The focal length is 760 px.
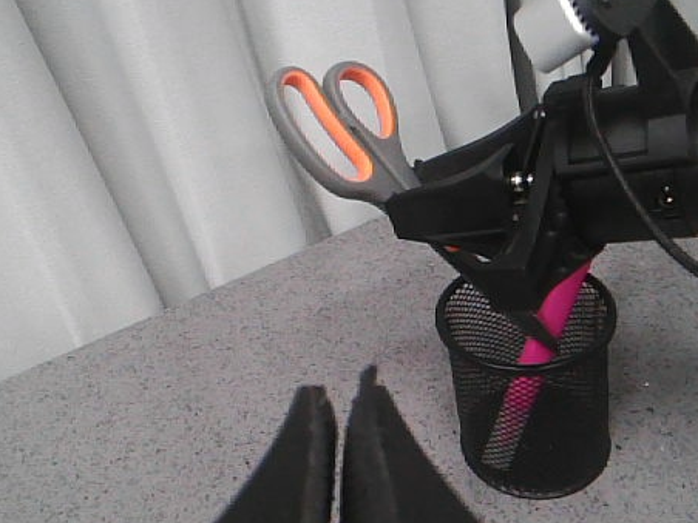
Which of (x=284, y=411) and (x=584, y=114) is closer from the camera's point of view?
(x=584, y=114)

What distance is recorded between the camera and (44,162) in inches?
19.34

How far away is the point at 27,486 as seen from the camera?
0.472 m

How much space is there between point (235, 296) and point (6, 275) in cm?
16.4

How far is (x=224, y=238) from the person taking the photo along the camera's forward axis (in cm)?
59.4

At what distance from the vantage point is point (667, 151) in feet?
0.857

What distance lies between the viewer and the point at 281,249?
63.0 cm

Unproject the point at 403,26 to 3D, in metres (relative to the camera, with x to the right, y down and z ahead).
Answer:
(0.042, -0.182, 0.582)

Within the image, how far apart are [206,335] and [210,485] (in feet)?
0.456

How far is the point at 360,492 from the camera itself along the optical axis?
0.089m

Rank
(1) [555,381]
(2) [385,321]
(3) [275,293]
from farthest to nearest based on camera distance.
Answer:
(3) [275,293]
(2) [385,321]
(1) [555,381]

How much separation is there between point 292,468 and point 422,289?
0.483 metres

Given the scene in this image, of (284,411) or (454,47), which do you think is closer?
(284,411)

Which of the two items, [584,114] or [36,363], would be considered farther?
[36,363]

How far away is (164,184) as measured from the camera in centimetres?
56.4

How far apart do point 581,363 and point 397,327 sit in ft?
0.637

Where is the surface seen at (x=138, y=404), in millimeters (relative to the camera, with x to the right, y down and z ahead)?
(-141, 96, 514)

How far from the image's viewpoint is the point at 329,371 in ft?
1.676

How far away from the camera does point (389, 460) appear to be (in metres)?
0.089

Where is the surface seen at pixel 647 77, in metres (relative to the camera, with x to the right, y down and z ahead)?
(0.103, -0.063, 0.261)

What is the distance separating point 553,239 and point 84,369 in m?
0.389

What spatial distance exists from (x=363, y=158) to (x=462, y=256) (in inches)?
2.48

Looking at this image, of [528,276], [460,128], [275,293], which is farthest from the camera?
[460,128]
